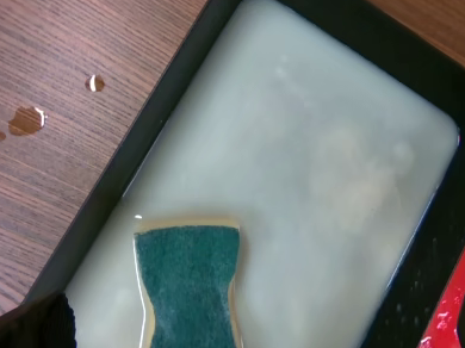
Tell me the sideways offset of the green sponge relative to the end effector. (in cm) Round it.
left: 4
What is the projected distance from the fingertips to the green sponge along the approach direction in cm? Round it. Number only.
9
